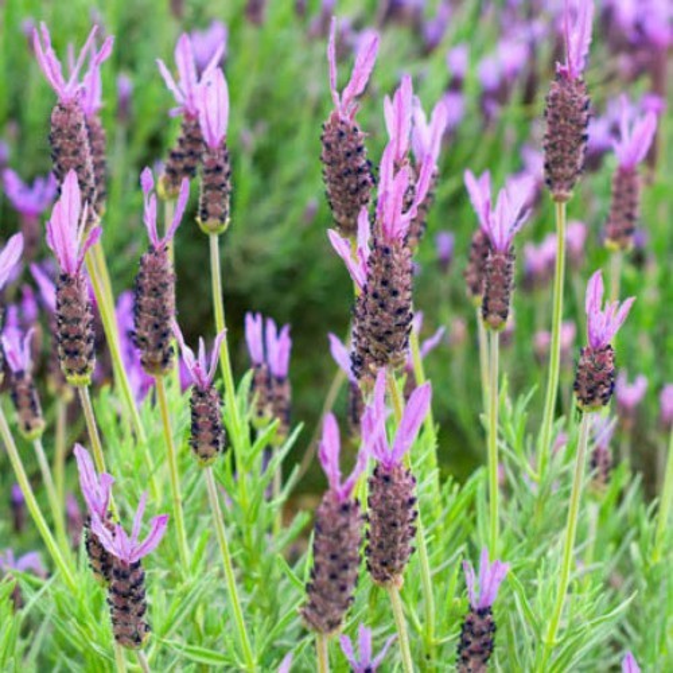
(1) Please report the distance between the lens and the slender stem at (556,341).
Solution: 48.7 centimeters
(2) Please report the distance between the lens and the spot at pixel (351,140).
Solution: 43.3 centimeters
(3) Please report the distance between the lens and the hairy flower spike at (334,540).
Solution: 38.0 centimeters
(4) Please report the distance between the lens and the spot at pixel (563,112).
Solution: 46.7 centimeters
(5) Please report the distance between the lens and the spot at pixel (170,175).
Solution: 51.3 centimeters
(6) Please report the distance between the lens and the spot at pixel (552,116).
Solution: 47.1 centimeters
